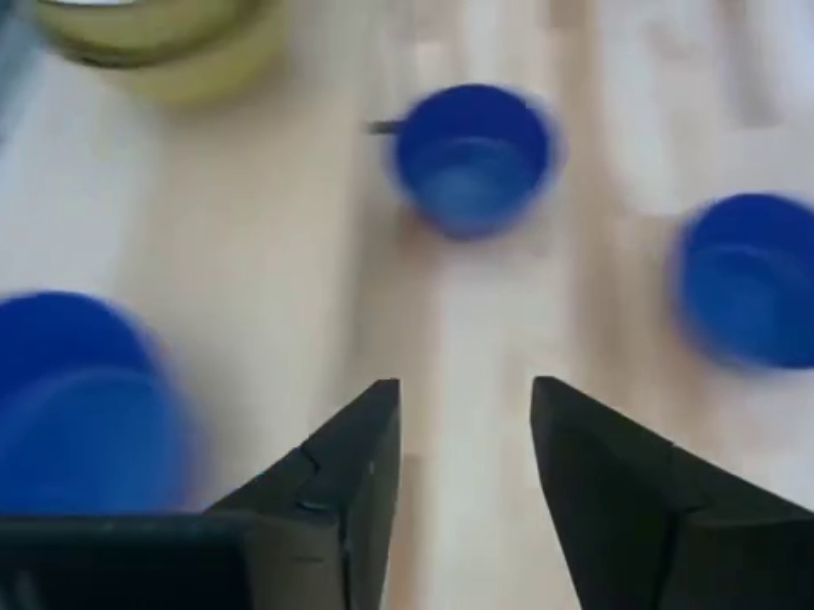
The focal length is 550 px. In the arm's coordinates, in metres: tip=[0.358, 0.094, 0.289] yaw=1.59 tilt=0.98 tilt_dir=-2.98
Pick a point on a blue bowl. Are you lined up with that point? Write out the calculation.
Blue bowl: at (774, 295)
Going straight down, the gripper lands at: (535, 592)
Error right in the image ≈ 0.177 m
Error up in the image ≈ 0.168 m
Image right, in the arm's axes = (cos(yaw), sin(yaw)) = (cos(1.59), sin(1.59)) = (-0.019, 1.000)
Image up, in the arm's axes = (-sin(yaw), cos(yaw)) = (-1.000, -0.019)
Move = error right × image right + error up × image up = 0.177 × (-0.019, 1.000) + 0.168 × (-1.000, -0.019) = (-0.171, 0.174) m
Target = tip + move = (0.358, 0.094) + (-0.171, 0.174) = (0.187, 0.268) m
Length of the move = √((-0.171)² + 0.174²) = 0.244 m
Lined up (within 0.02 m)? 0.244 ≥ 0.02, so no
